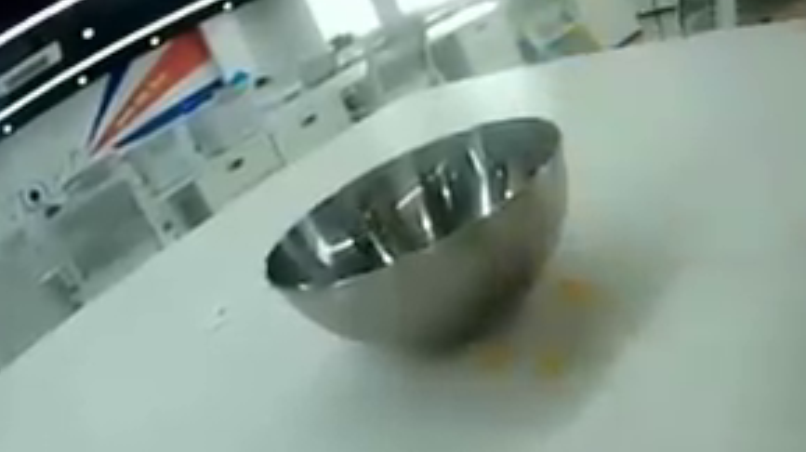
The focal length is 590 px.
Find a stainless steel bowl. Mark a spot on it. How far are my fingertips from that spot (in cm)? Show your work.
Where the fingertips would meet: at (461, 447), depth ≈ 12.4 cm
Stainless steel bowl: at (416, 288), depth ≈ 28.8 cm
Ahead = object depth - fingertip depth = 28.8 - 12.4 = 16.4 cm
Right of the fingertips ≈ -2.5 cm
Down from the fingertips ≈ -1.6 cm
Total distance = √(ahead² + right² + down²) = √(16.4² + (-2.5)² + (-1.6)²) = 16.7 cm
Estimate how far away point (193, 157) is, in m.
2.332
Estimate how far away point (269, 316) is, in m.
0.534
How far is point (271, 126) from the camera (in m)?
2.546
